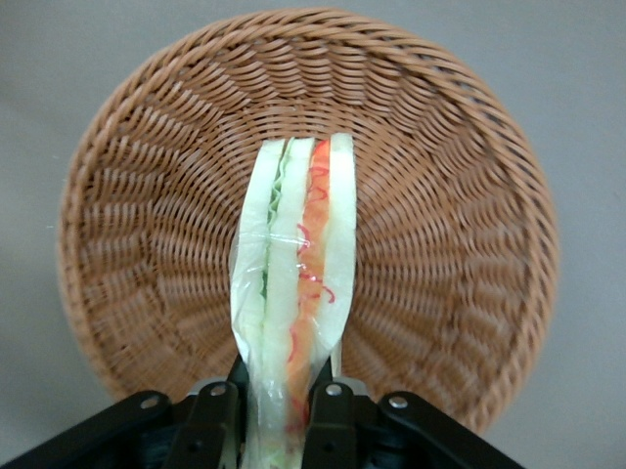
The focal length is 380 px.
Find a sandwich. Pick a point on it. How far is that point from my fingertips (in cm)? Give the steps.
Where the fingertips would meet: pixel (287, 361), depth ~ 16.3 cm
Sandwich: pixel (293, 283), depth ~ 14.5 cm
Forward = object depth - fingertip depth = 14.5 - 16.3 = -1.8 cm
Right of the fingertips ~ 0.4 cm
Down from the fingertips ~ -3.6 cm
Straight-line distance = sqrt(forward**2 + right**2 + down**2) = sqrt((-1.8)**2 + 0.4**2 + (-3.6)**2) = 4.0 cm
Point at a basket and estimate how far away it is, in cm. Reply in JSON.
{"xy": [469, 234], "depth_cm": 24.5}
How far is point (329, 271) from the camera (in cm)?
14.7
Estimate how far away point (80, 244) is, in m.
0.234
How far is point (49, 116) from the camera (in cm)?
27.1
